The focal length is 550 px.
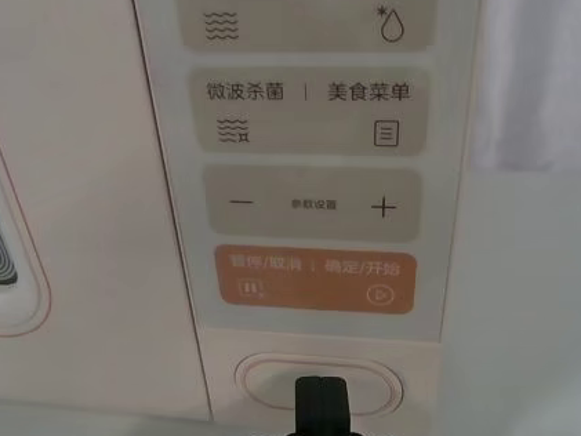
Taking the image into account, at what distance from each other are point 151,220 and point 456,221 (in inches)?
3.40

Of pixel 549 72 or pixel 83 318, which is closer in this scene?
pixel 83 318

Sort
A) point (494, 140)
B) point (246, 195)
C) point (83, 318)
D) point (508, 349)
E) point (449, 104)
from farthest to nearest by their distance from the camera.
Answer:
point (494, 140) > point (508, 349) > point (83, 318) > point (246, 195) > point (449, 104)

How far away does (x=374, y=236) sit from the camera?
15.0cm

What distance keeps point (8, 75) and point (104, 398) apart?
130 millimetres

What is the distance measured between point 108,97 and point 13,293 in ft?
0.299

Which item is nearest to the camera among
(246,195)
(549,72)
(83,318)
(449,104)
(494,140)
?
(449,104)

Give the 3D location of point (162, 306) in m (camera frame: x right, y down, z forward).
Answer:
(-0.042, 0.029, 0.179)

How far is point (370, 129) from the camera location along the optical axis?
13.3 centimetres

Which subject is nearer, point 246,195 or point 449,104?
point 449,104

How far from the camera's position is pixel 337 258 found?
0.513 feet

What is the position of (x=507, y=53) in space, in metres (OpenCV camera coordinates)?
(0.168, -0.128, 0.415)

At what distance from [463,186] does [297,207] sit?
0.044 meters

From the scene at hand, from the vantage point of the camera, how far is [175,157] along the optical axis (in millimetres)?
147

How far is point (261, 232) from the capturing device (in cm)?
15.5

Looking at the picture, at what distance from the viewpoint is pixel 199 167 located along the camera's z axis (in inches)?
5.79

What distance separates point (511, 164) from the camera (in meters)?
0.464

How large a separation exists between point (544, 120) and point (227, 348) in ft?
1.195

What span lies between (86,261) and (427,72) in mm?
119

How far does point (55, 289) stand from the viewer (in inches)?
7.25

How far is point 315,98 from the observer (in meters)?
0.131

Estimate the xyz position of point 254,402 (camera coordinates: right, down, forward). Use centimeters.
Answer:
(-1.3, 6.6, 19.8)

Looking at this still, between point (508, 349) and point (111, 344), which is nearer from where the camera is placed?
point (111, 344)
